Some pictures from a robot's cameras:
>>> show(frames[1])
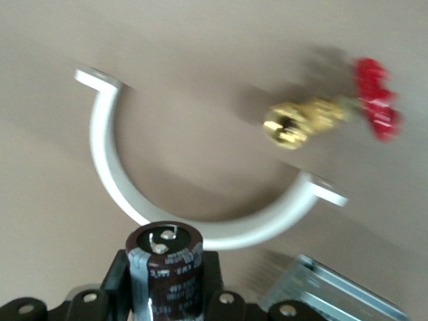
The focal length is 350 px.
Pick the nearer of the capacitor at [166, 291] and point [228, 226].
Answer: The capacitor at [166, 291].
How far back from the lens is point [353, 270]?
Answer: 11.5 in.
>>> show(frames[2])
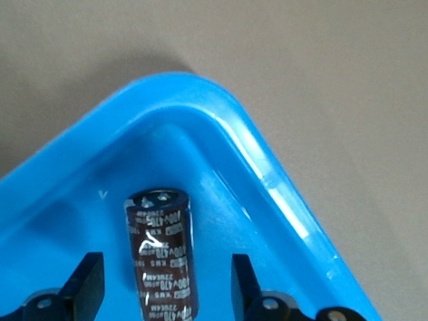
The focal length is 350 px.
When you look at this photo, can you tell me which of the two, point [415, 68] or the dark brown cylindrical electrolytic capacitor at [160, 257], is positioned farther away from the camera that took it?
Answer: Point [415, 68].
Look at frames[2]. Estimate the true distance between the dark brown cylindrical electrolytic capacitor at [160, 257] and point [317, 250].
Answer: 2.9 in.
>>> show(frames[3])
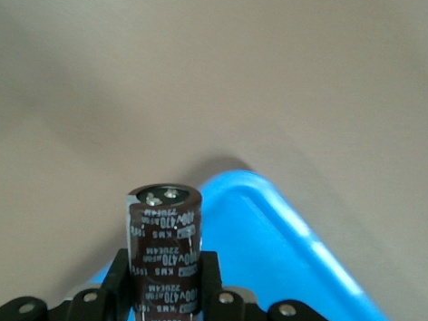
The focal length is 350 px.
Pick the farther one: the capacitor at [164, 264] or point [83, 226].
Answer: Point [83, 226].
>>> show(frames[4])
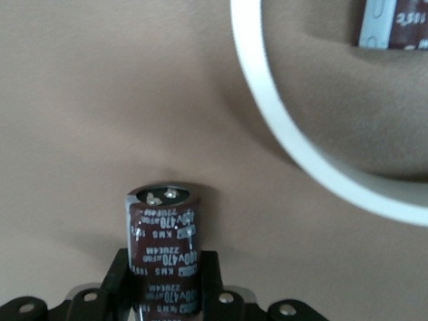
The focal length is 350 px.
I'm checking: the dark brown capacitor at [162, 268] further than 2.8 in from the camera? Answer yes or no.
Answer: Yes.
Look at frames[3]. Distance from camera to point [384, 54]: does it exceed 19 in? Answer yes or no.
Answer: No.
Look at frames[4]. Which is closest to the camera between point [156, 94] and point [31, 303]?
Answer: Point [31, 303].
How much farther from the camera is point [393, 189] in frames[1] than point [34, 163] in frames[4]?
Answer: 4.4 in.
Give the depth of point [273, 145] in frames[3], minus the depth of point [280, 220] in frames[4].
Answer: 6.4 in.
